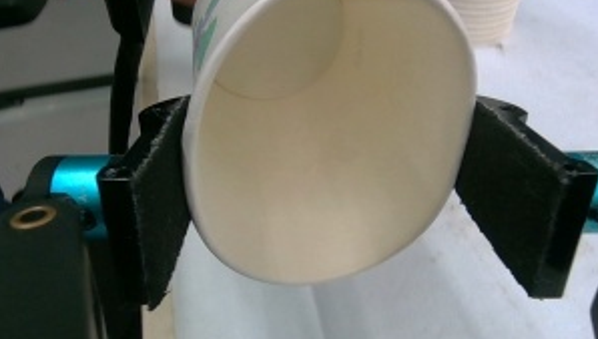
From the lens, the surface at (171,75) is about 33.0 cm away.
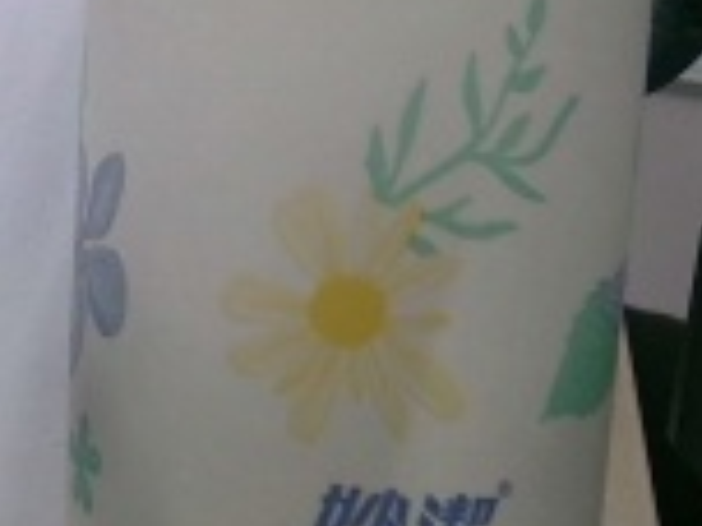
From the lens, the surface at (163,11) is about 7.6 cm away.
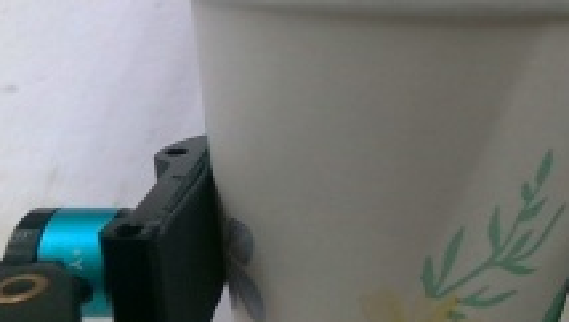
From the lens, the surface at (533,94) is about 6.2 cm away.
